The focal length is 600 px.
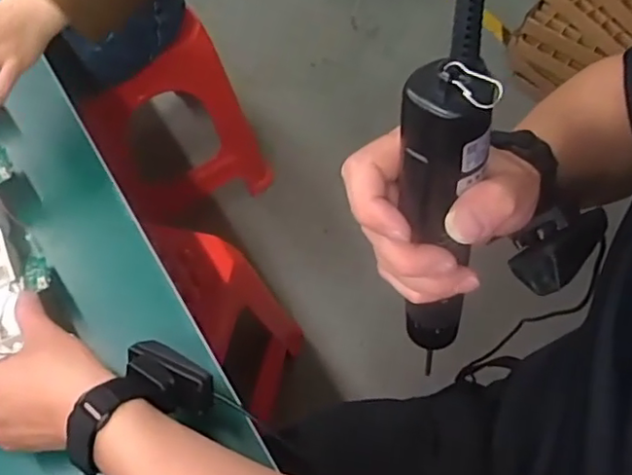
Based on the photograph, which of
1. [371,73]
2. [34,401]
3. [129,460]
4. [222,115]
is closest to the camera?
[129,460]

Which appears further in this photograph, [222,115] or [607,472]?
[222,115]

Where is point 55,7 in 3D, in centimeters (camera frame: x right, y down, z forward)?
(-23.9, -21.1, 55.5)

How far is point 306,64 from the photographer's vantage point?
1.550 metres

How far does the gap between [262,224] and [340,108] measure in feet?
1.184

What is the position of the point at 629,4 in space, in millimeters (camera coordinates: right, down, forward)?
(645, -479, 1241)

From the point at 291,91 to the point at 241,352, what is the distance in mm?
773

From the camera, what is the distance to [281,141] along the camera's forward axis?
142.0cm

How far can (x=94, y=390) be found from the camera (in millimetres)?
393

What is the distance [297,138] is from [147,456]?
3.715 ft

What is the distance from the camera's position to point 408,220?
11.39 inches

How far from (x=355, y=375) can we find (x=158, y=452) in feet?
2.996

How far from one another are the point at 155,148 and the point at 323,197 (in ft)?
1.342

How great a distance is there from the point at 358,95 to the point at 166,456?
1.259 metres

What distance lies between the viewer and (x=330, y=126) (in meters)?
1.459

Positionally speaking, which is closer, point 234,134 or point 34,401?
point 34,401

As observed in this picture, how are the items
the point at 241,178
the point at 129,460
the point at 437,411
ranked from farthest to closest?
the point at 241,178, the point at 437,411, the point at 129,460

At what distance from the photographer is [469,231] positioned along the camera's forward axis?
0.262m

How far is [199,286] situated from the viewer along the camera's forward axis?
0.803m

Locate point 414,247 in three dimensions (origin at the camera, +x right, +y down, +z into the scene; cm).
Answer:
(4.8, 0.5, 29.6)

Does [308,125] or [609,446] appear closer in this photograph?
[609,446]

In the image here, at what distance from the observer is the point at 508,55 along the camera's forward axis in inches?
57.83

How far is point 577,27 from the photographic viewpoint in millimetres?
1300
